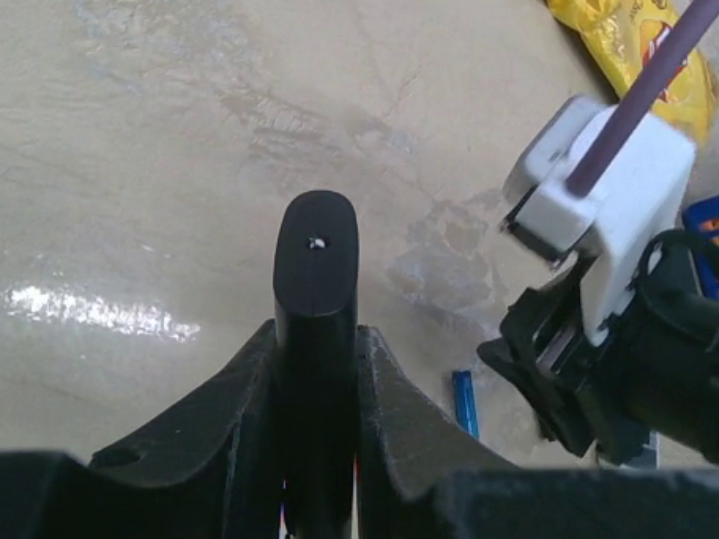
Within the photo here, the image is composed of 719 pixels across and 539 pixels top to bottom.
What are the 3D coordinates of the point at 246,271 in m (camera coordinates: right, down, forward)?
(-0.055, 0.001, 0.298)

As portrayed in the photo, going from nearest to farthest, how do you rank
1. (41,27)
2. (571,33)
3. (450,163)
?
1. (41,27)
2. (450,163)
3. (571,33)

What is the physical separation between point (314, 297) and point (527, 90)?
0.399 metres

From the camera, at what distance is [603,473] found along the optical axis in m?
0.034

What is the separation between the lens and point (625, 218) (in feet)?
0.619

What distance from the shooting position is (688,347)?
221 mm

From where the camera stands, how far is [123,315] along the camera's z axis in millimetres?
263

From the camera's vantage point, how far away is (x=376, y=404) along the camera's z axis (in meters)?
0.097

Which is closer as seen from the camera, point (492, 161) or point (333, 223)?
point (333, 223)

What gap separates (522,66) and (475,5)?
0.058 metres

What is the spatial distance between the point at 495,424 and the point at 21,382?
0.260 m

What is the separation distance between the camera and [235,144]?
0.998 ft

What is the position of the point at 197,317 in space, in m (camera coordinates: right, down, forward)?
(-0.074, 0.022, 0.281)

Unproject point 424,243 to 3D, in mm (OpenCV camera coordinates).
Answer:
(39, -16, 367)

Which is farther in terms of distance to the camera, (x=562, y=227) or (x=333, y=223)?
(x=562, y=227)

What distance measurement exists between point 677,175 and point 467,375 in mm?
195

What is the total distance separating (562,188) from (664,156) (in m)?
0.041

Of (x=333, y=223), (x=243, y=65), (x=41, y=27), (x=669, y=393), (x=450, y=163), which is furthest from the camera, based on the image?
(x=450, y=163)

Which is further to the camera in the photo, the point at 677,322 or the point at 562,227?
the point at 677,322

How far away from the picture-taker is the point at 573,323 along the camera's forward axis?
23.1 centimetres

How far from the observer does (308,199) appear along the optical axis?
0.117 meters

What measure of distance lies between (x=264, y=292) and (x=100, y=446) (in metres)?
0.099

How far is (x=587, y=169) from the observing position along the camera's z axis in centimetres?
17.6
